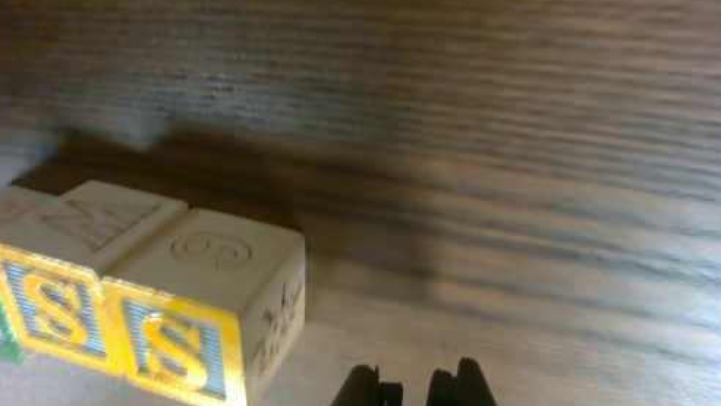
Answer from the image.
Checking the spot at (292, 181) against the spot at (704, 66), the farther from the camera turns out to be the spot at (292, 181).
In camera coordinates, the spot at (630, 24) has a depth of 2.9 in.
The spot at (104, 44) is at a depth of 4.2 in.
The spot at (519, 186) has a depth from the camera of 3.6 in.
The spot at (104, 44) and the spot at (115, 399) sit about 5.2 in from each other.
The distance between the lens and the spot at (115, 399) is 6.9 in.
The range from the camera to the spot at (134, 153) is 4.6 in.
